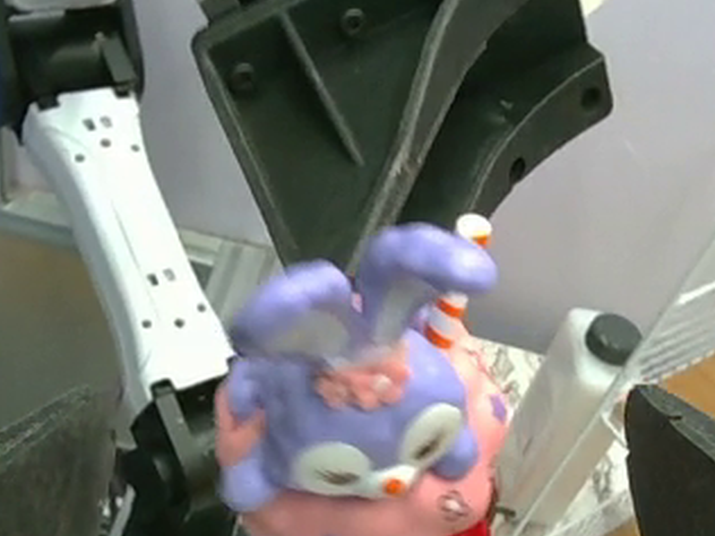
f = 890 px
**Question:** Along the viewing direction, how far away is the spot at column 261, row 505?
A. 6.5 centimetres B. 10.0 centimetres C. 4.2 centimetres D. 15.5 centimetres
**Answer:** D

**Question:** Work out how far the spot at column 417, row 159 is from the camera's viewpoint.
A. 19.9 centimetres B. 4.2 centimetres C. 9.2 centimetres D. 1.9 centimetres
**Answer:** A

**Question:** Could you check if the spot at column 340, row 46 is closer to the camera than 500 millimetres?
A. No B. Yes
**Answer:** B

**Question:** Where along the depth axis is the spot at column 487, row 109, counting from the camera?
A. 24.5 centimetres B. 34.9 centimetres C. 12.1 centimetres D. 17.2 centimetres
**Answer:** A

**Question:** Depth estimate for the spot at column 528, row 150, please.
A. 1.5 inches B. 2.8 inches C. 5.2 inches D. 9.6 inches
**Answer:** D

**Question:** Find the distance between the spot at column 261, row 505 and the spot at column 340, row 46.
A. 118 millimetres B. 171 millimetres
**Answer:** A

